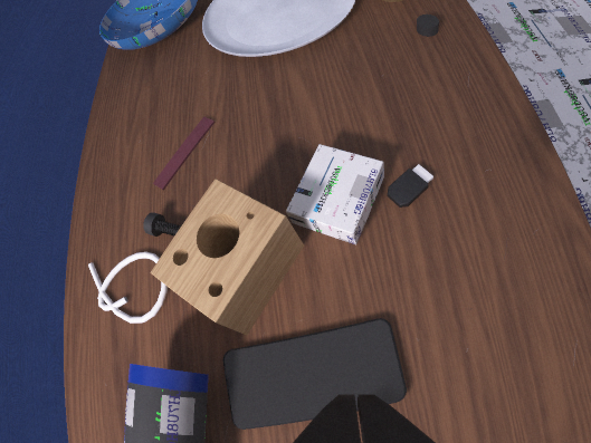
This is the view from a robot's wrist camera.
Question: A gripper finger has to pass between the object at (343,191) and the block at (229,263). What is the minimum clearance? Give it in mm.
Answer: 13

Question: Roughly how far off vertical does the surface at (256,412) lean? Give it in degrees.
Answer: 90

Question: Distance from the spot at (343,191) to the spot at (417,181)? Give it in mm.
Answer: 69

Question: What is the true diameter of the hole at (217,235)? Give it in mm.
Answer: 37

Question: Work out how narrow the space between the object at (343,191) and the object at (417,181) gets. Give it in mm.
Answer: 8

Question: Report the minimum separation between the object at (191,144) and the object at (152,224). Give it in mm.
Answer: 34

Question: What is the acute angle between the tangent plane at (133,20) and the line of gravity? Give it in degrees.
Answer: 57

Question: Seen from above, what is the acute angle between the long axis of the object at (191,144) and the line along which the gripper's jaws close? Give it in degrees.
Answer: 60

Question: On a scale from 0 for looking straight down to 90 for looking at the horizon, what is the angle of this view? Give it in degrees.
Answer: 27

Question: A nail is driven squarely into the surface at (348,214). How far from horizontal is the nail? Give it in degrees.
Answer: 90

